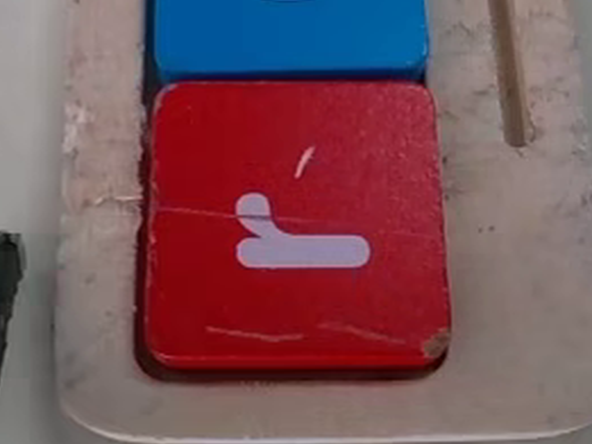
Give me the depth of the point at column 107, row 84. 0.103 metres.
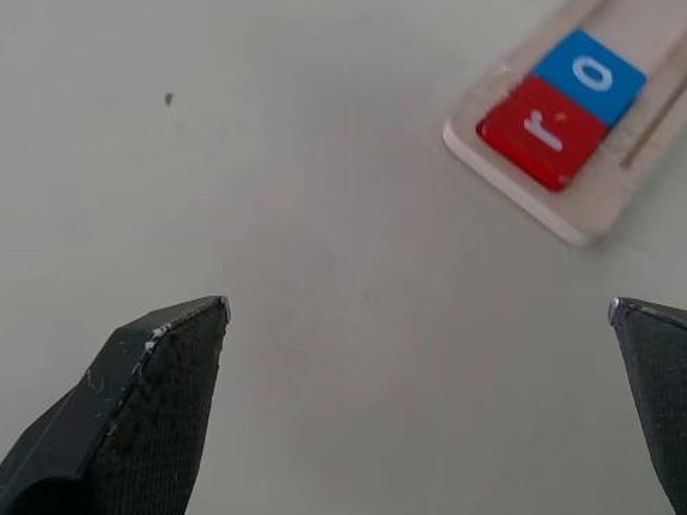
Give me the depth of the point at column 155, row 365. 0.071 metres.
